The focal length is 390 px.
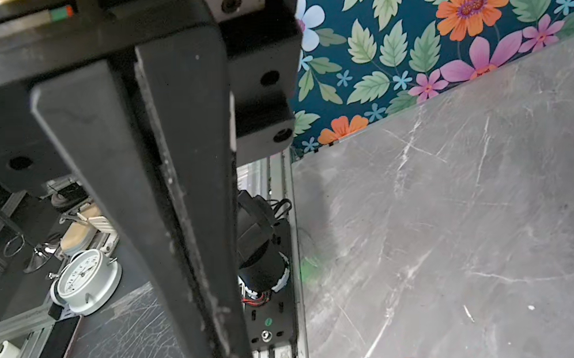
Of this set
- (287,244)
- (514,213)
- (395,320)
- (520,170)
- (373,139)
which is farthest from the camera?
(373,139)

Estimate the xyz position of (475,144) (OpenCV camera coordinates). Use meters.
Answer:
(0.248, -0.040, 0.568)

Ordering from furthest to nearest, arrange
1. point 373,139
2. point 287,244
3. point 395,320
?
point 373,139 > point 287,244 > point 395,320

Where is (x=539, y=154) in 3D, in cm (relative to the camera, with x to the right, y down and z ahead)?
(29.4, -2.5, 51.2)

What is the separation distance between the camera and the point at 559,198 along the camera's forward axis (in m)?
0.460

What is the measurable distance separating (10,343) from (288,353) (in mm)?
593

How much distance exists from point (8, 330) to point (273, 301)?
0.612 meters

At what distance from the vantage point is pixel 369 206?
0.569 meters

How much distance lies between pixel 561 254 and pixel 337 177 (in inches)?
11.87

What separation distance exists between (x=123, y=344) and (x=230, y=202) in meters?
0.592

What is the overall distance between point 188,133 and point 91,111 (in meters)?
0.022

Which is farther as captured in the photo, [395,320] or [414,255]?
[414,255]

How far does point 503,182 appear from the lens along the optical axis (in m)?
0.504

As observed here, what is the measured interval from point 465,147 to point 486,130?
3.6 cm

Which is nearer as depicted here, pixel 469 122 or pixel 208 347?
pixel 208 347

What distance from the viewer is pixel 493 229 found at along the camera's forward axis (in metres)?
0.466

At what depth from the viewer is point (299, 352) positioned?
0.449m

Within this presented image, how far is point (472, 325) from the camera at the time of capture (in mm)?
400

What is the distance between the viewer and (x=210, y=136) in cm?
8.7

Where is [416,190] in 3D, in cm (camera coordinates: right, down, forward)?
(17.0, 1.7, 55.4)

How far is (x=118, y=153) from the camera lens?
0.081 metres

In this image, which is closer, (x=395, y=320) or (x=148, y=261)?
(x=148, y=261)

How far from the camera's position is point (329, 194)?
2.049 ft
